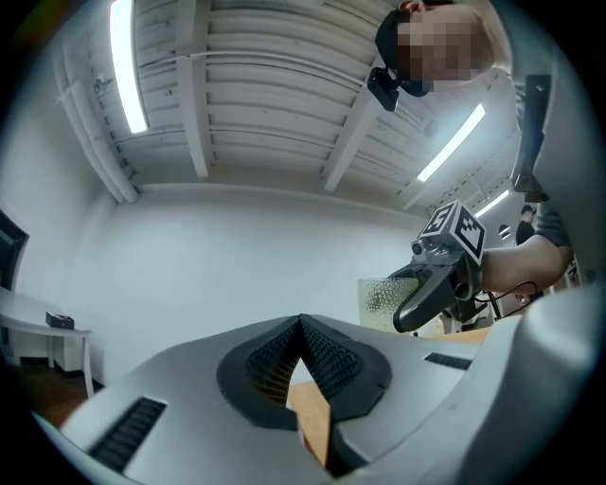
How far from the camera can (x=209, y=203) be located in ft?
4.75

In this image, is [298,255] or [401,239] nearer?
[298,255]

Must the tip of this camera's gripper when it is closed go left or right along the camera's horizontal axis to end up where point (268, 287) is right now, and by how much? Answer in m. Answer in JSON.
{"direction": "left", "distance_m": 0.327}

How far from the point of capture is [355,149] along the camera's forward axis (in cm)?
123.9

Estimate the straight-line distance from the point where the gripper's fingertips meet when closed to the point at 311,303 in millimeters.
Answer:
1263

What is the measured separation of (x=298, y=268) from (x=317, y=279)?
0.716 feet

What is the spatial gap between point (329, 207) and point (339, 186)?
1.184 ft

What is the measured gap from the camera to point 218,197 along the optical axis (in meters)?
1.50

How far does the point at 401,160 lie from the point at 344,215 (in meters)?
1.14

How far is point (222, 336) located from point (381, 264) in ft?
6.13

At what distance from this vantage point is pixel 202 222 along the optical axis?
133.2 centimetres

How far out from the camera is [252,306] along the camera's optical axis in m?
1.11

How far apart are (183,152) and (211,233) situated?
112.2cm

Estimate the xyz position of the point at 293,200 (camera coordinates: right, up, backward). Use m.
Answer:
(-0.134, 0.485, -1.730)

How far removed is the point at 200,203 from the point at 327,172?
1562mm

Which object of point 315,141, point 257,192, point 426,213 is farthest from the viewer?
point 426,213

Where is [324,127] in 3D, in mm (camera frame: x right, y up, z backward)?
(216, 1179, -1264)

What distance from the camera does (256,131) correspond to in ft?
4.08

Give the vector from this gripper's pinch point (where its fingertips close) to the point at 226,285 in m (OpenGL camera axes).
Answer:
(-0.688, -0.358, -1.024)

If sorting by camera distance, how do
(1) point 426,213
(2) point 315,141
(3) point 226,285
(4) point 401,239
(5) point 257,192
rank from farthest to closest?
(1) point 426,213
(4) point 401,239
(5) point 257,192
(2) point 315,141
(3) point 226,285

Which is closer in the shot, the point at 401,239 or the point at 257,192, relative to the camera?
the point at 257,192

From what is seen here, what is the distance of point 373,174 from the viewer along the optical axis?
5.996ft

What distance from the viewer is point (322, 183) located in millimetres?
1799

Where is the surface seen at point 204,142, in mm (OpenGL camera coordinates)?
(-975, 947, -1062)

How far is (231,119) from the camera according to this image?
109.3 cm

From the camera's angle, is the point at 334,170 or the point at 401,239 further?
the point at 401,239

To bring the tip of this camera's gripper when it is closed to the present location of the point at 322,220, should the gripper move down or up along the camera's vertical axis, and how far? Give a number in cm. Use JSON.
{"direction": "up", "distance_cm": 28.4}
